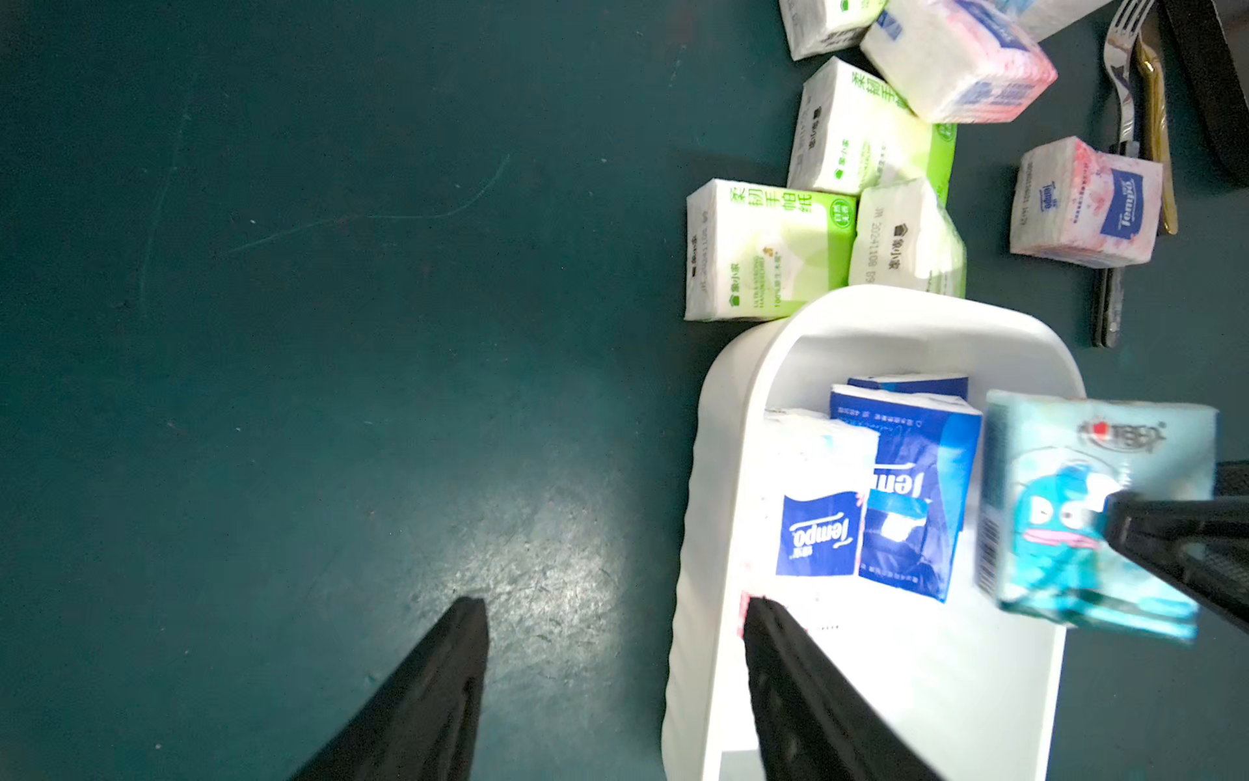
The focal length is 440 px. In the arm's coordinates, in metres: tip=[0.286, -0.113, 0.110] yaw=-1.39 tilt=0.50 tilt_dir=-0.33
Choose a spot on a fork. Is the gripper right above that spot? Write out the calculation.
Fork: at (1129, 144)
Where the gripper would land: (561, 497)
Gap right in the picture ≈ 0.338 m
Gap up in the picture ≈ 0.173 m
Picture right, in the arm's axes = (cos(yaw), sin(yaw)) = (cos(-1.39), sin(-1.39)) = (0.180, -0.984)
Picture up, in the arm's axes = (-sin(yaw), cos(yaw)) = (0.984, 0.180)
Move = gap right · picture right + gap up · picture up = 0.338 · (0.180, -0.984) + 0.173 · (0.984, 0.180) = (0.231, -0.301) m
New position = tip + move = (0.286, -0.113) + (0.231, -0.301) = (0.517, -0.414) m
Distance to move = √(0.231² + (-0.301)²) = 0.379 m
Lined up (within 0.02 m)? 0.379 ≥ 0.02, so no
